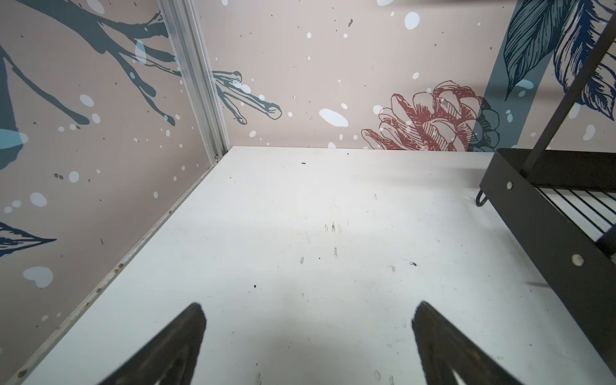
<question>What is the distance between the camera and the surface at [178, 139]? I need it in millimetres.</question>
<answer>414 mm.</answer>
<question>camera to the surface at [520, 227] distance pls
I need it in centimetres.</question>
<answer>21.7 cm.</answer>
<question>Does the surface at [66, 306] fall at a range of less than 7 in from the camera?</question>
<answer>No.</answer>
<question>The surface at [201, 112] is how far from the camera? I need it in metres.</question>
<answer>0.457 m.</answer>
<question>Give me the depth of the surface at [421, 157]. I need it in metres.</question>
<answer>0.411 m.</answer>
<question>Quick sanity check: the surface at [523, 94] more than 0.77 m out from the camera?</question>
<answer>No.</answer>
